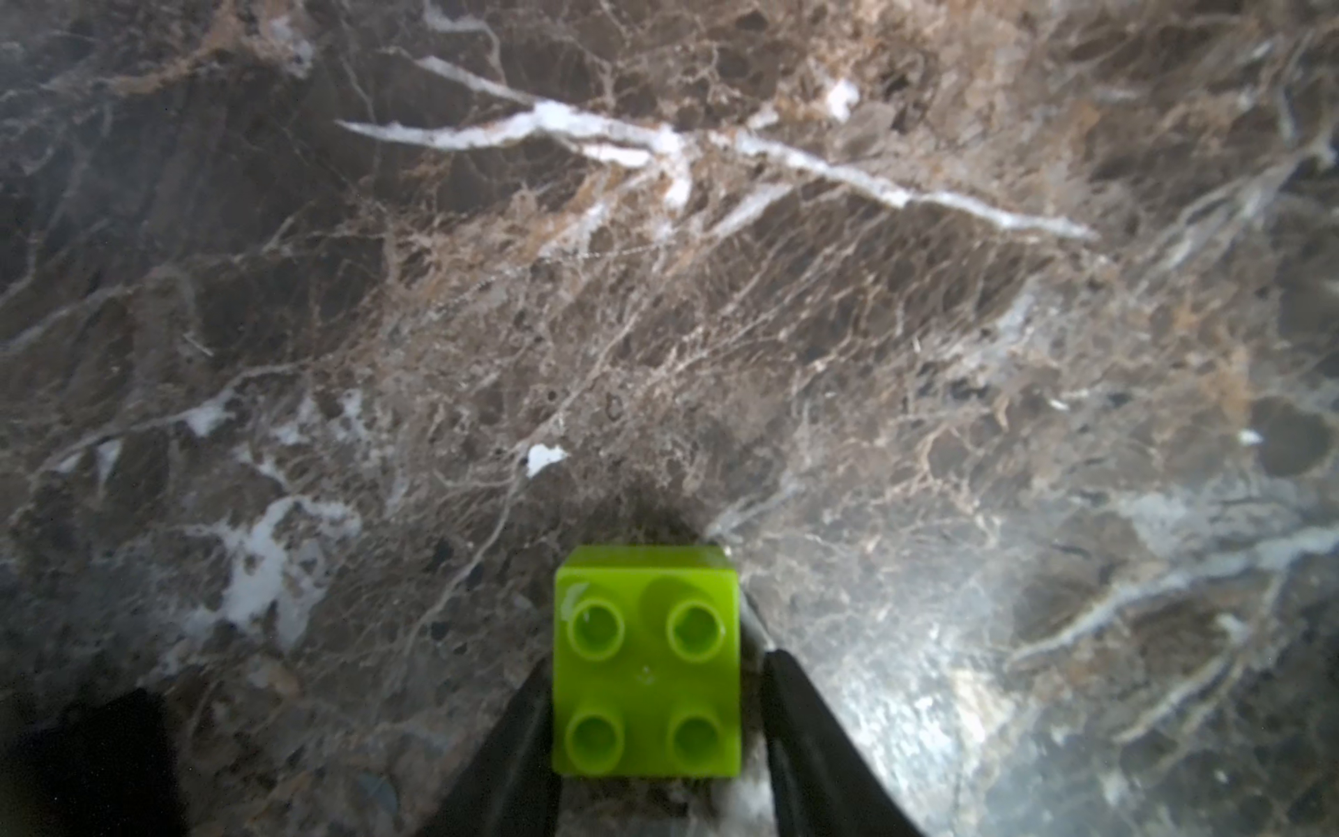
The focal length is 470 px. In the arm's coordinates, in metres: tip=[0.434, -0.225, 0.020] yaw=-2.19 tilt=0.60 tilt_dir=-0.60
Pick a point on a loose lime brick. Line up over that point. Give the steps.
Loose lime brick: pixel (646, 695)
Where the gripper would land: (658, 671)
Error right in the image ≈ -0.002 m
Error up in the image ≈ 0.004 m
Image right, in the arm's axes = (cos(yaw), sin(yaw)) = (cos(-2.19), sin(-2.19)) = (-0.580, -0.814)
Image up, in the arm's axes = (-sin(yaw), cos(yaw)) = (0.814, -0.580)
Move = error right · image right + error up · image up = -0.002 · (-0.580, -0.814) + 0.004 · (0.814, -0.580) = (0.004, -0.001) m
Goal = tip + move = (0.434, -0.225) + (0.004, -0.001) = (0.438, -0.226) m
Distance to move = √(0.004² + (-0.001)²) = 0.004 m
Lined up before the move (within 0.02 m)? 0.004 < 0.02, so yes
